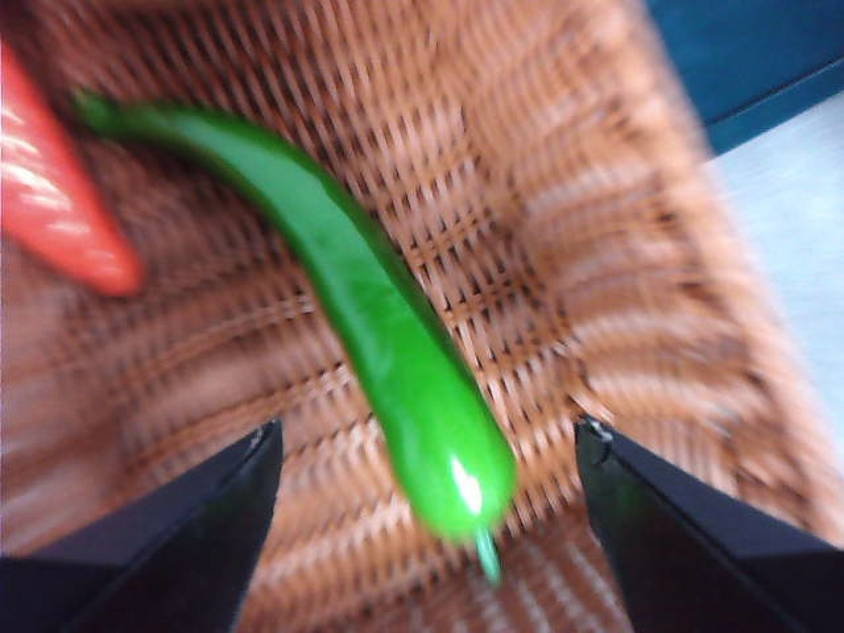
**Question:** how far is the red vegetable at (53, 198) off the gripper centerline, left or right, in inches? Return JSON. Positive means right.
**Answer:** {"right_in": -3.9}

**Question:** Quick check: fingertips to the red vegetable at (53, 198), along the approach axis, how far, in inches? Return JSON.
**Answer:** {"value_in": 1.8}

